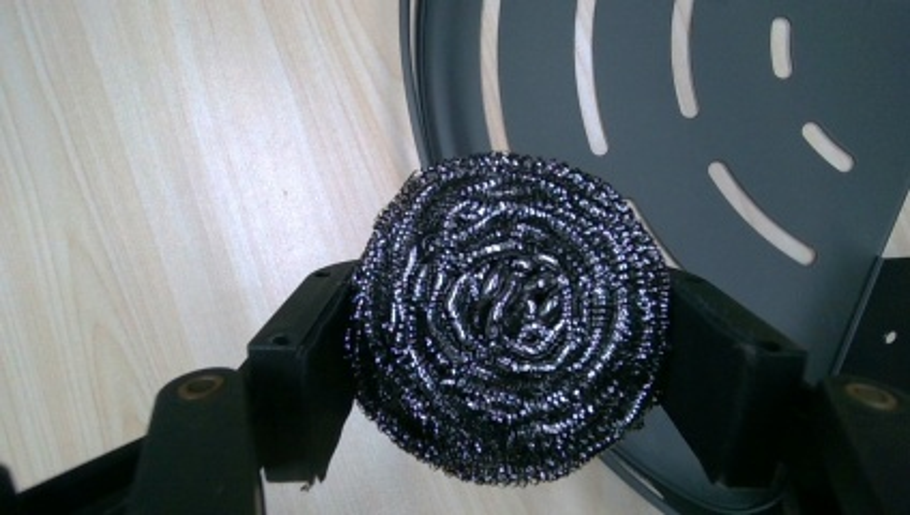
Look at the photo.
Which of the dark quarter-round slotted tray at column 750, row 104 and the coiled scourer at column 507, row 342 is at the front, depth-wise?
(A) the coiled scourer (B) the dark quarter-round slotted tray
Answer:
A
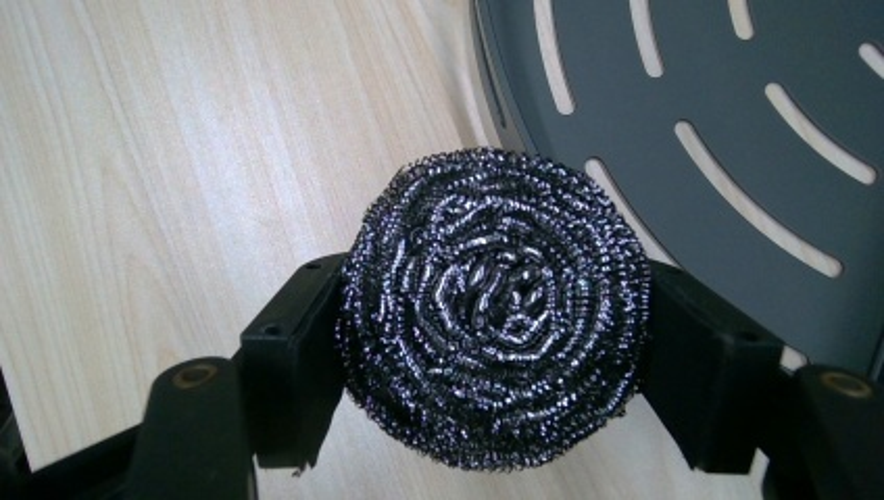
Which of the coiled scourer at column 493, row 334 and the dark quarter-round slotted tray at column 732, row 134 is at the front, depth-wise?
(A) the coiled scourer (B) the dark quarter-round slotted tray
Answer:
A
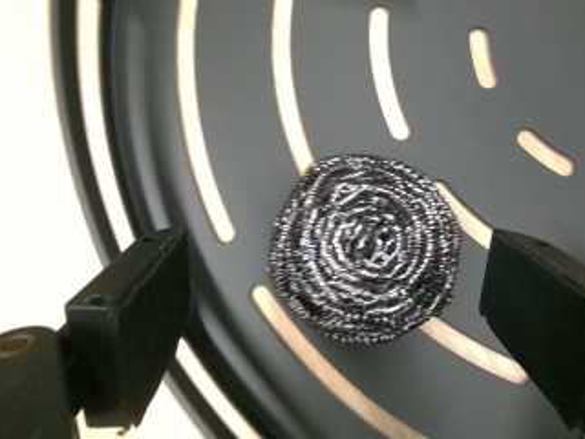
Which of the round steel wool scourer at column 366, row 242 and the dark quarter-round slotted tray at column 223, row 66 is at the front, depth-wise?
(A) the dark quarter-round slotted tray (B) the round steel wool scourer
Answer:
B
